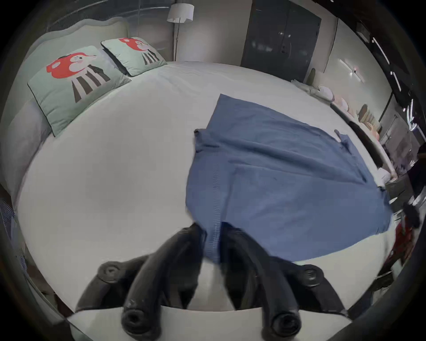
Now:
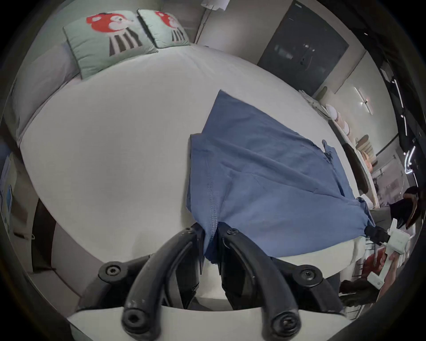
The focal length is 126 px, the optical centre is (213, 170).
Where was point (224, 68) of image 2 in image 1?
[207, 79]
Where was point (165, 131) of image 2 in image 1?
[138, 217]
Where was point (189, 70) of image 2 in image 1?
[164, 94]
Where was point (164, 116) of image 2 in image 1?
[133, 187]
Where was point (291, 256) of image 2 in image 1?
hidden
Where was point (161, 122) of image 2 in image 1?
[130, 200]
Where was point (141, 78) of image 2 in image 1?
[107, 123]
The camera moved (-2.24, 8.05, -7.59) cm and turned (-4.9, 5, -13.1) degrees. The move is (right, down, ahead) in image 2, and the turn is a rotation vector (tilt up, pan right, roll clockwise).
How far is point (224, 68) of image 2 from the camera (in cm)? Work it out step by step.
Match in image 1: (207, 79)
Lens distortion: too large to triangulate
Estimated depth ≈ 45.7 cm
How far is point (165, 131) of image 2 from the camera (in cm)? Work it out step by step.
Match in image 1: (138, 217)
Lens distortion: too large to triangulate
Estimated depth ≈ 18.4 cm
